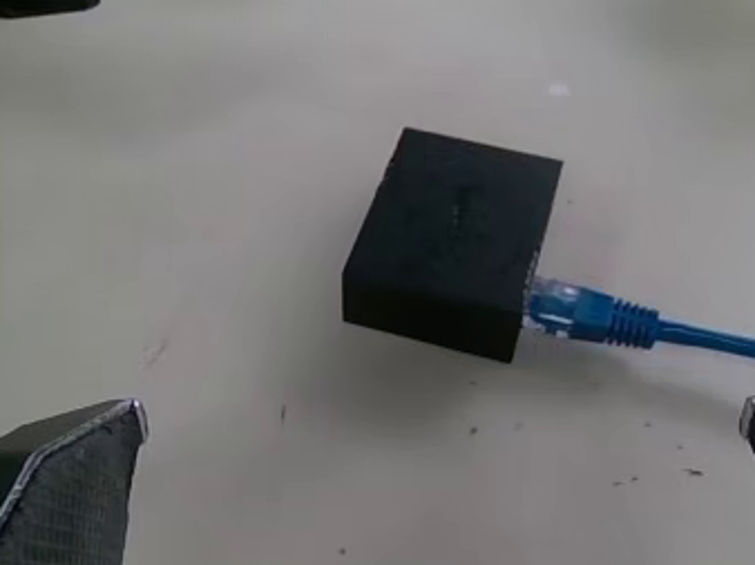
Operator: Checking: how far is the small matte black box from my camera right now?
Robot: 20.1 centimetres
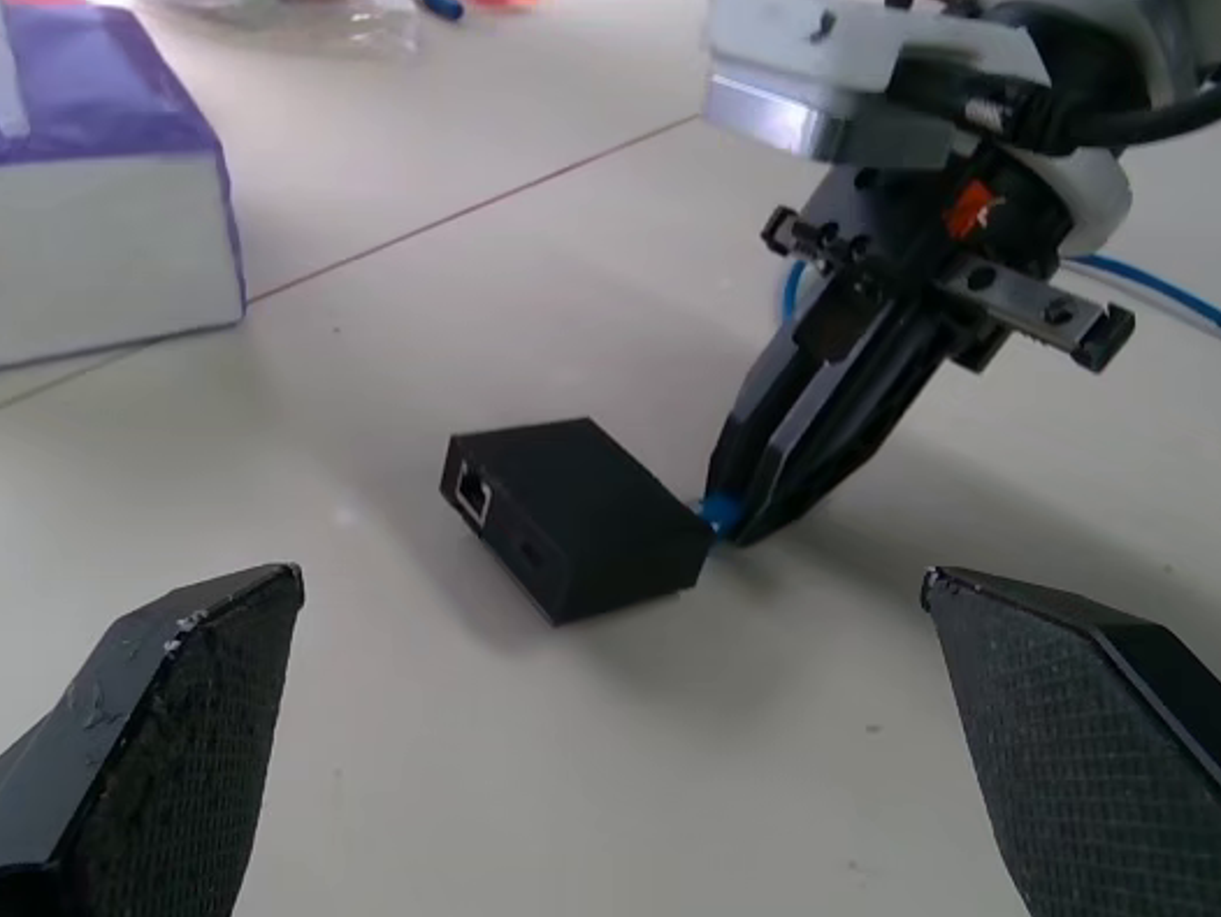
Operator: Checking: how far is the small matte black box from my camera right now?
Robot: 20.4 centimetres
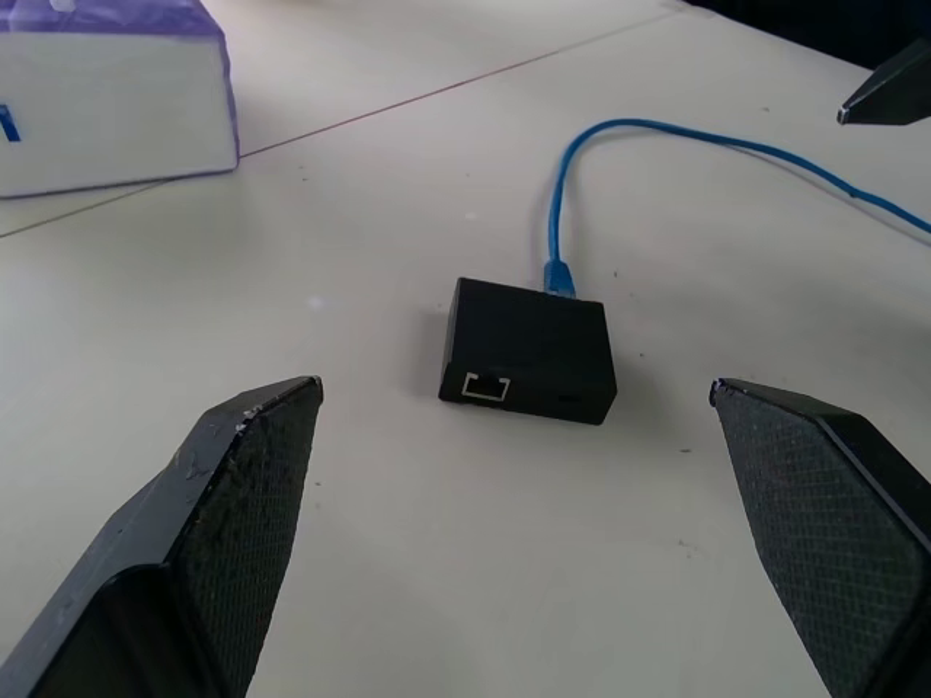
Operator: Checking: how far is the small matte black box from my camera right now?
Robot: 18.0 centimetres
